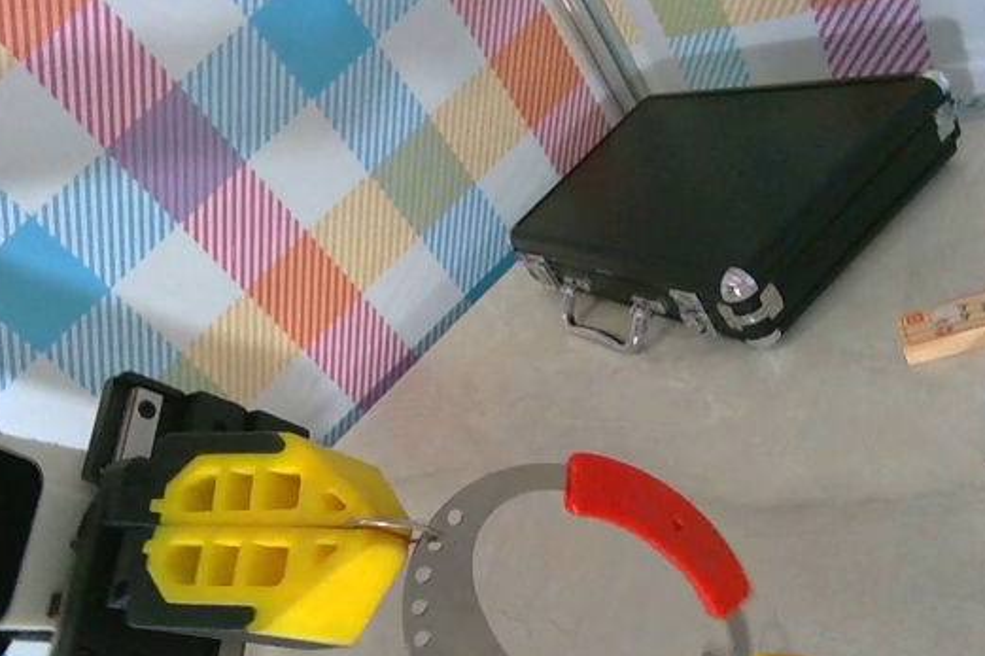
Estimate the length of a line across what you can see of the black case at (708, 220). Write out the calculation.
Physical size ≈ 30.8 cm
Edge pixels: (512, 237), (904, 204)
Size in pixels = √((904 - 512)² + (237 - 204)²) = 393 px
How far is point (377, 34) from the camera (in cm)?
72.1
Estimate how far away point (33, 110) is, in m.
0.620
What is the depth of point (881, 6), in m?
0.554
